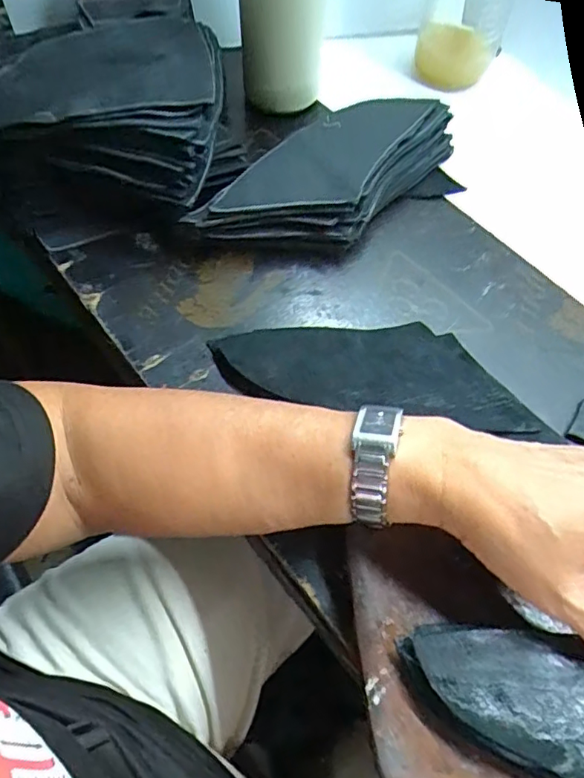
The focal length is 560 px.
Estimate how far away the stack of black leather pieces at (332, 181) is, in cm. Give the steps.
Edges: (180, 222), (451, 114)
Physical span ~ 20.8 cm
Apparent span = sqrt((451 - 180)**2 + (222 - 114)**2) = 292 px
Depth = focal length * physical span / apparent span = 560 * 20.8 / 292 = 39.9 cm
